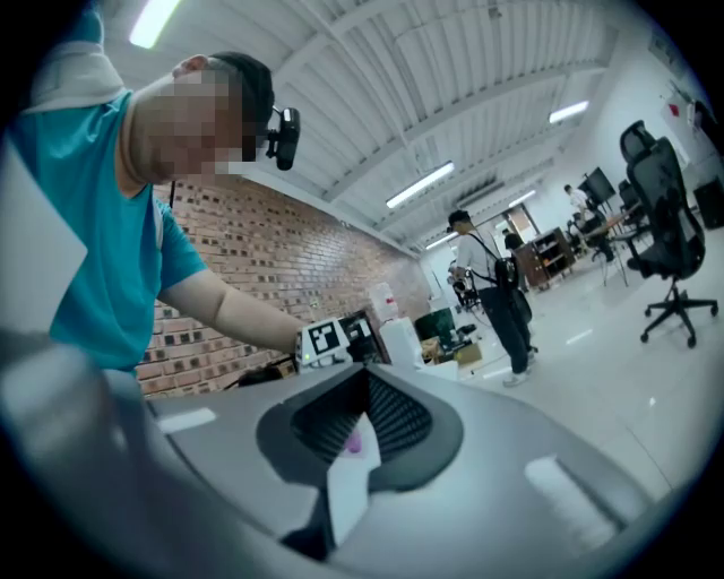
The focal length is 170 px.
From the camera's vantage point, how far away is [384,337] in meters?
1.764

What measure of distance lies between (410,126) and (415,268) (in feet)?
14.292

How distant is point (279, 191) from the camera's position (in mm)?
1560

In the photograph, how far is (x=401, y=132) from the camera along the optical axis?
5.159 feet

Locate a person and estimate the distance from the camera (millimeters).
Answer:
(503,295), 1097 millimeters

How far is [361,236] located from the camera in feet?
9.248

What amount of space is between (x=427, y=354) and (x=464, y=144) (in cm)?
339.8

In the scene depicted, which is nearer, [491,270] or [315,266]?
[491,270]

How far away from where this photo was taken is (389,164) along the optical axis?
7.536 feet

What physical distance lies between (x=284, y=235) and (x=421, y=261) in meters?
5.448

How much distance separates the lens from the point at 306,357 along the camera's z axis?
0.888ft

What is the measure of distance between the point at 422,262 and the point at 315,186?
477.0cm

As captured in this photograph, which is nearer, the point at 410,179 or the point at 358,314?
the point at 358,314

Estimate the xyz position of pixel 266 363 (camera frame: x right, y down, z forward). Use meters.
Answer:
(-0.548, 0.459, 0.840)

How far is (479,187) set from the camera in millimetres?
3545

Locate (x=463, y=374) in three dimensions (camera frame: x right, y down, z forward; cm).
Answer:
(106.1, 97.9, 153.3)

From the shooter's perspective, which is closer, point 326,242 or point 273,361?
point 273,361

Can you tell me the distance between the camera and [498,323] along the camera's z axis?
113.5 centimetres
